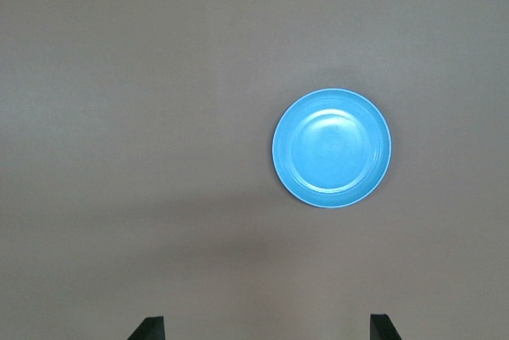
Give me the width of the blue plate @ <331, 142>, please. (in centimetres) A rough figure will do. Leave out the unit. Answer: 20
